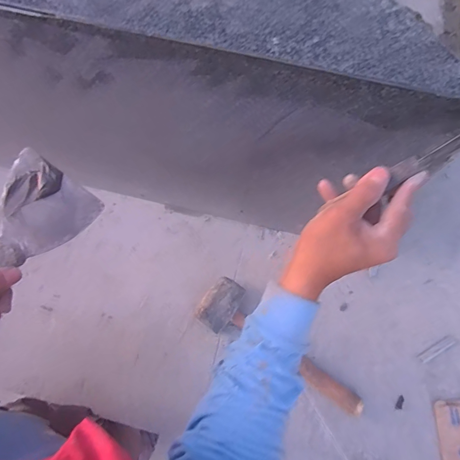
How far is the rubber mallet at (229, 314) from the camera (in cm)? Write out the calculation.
Edge pixels: (207, 291), (358, 415)
True size ≈ 34.8 cm
Size in the image = √((358 − 207)² + (415 − 291)²) = 195 px
Focal length ≈ 350 px
Depth = focal length × true size ÷ size in the image = 350 × 34.8 ÷ 195 = 62.5 cm
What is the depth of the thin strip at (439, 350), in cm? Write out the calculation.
Edge pixels: (419, 360), (454, 337)
True size ≈ 8.0 cm
Size in the image = √((454 − 419)² + (360 − 337)²) = 42 px
Depth = focal length × true size ÷ size in the image = 350 × 8.0 ÷ 42 = 66.7 cm
